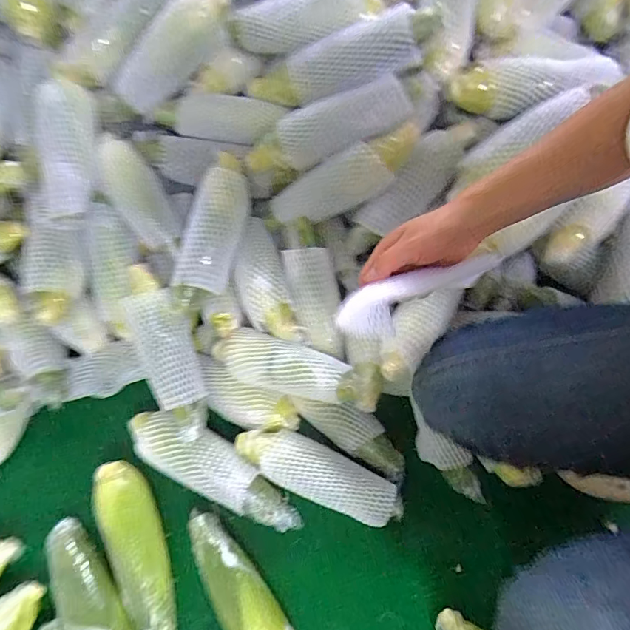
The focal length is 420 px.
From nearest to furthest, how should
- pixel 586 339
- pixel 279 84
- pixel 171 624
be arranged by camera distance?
pixel 586 339 < pixel 171 624 < pixel 279 84

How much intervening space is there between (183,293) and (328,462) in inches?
12.00

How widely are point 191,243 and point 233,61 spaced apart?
0.958 ft

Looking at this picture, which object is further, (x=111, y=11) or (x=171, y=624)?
(x=111, y=11)

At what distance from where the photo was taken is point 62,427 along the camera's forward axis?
0.672m

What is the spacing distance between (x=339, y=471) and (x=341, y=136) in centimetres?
46.2

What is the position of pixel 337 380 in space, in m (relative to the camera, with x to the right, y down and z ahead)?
(0.029, 0.085, 0.544)

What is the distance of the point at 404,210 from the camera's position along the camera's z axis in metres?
0.603

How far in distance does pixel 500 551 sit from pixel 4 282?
77.7 centimetres

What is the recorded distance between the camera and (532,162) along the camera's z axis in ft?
1.272

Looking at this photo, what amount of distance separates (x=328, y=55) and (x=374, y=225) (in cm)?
23.6

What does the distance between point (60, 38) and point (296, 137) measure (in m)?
0.395

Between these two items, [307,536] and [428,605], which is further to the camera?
[307,536]

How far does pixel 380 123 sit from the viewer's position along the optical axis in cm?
59.3

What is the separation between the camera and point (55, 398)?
0.617m

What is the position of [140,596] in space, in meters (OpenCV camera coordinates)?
(-0.206, 0.332, 0.497)

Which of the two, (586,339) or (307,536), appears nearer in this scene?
(586,339)

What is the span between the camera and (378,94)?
1.843ft

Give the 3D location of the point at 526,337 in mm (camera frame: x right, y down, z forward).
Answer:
(184, 20, 367)

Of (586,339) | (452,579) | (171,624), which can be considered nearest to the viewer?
(586,339)

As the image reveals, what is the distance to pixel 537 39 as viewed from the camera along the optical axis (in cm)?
67.5

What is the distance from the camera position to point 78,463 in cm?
68.4

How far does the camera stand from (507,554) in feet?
1.795
